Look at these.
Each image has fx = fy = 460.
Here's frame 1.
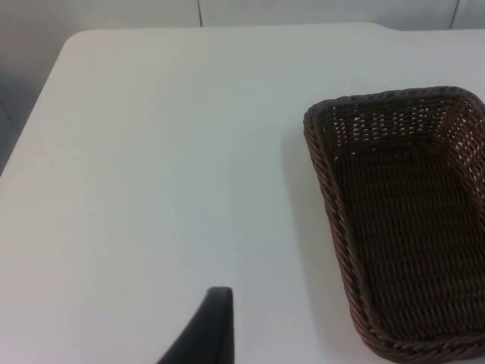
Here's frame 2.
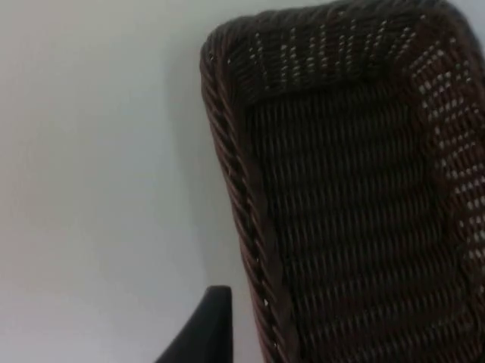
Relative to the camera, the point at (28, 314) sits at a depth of 11.8in.
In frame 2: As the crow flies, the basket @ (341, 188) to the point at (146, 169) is 5.6in.
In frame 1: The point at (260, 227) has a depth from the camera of 19.1in.
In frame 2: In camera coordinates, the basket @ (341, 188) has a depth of 13.4in.
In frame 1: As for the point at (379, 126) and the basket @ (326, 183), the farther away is the point at (379, 126).
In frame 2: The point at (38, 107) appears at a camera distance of 13.1in.
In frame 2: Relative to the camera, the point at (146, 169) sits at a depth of 13.1in.
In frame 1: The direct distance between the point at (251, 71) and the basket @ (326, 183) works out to 11.6in.
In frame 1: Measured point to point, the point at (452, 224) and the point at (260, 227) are 7.6in apart.
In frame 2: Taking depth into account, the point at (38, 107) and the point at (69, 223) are 3.5in apart.
